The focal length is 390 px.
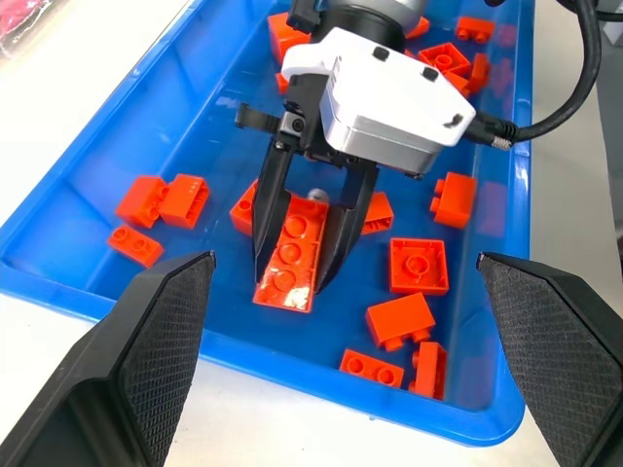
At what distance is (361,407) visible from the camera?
0.140 metres

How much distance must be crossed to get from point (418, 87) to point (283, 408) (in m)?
0.157

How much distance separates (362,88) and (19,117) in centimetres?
30.1

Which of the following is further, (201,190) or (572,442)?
(201,190)

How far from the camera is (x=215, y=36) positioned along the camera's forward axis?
0.927 ft

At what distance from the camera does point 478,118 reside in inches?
5.68

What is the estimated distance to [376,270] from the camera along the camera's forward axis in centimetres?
21.9

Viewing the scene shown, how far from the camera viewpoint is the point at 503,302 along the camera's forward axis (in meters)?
0.090

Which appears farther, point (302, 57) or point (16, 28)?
point (16, 28)

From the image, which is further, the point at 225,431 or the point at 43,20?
the point at 43,20

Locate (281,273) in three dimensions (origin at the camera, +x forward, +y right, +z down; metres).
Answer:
(0.201, -0.016, 0.019)

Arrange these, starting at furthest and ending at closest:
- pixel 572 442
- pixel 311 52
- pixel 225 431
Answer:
pixel 225 431, pixel 311 52, pixel 572 442

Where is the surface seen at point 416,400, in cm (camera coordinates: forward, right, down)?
(13.9, 3.8, 5.9)

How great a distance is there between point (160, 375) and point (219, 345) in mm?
87

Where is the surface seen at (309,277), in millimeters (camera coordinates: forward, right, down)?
(201, -1, 21)

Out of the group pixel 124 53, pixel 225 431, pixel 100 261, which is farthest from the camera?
pixel 124 53

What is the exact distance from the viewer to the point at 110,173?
0.217 metres

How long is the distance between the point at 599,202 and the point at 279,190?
21.1cm

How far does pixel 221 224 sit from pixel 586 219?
23.0 centimetres

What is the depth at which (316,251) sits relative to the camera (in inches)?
7.98

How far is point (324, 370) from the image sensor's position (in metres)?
0.146

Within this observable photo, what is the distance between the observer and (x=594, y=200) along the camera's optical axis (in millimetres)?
247

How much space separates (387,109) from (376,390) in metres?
0.100
